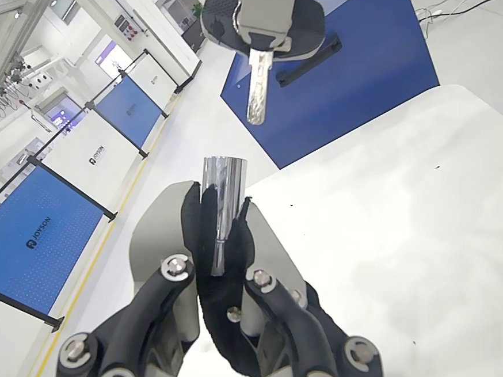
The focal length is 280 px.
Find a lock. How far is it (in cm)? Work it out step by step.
Position in the image: (224, 190)
Opposite edges: (215, 276), (225, 156)
Size in pixels = sqrt((225 - 215)^2 + (276 - 156)^2) = 120 px
Actual size: about 5.0 cm
Distance from the camera = focal length * actual size / size in pixels = 280 * 5.0 / 120 = 11.7 cm
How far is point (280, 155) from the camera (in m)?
0.74
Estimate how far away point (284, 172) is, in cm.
66.3
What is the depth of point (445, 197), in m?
0.37
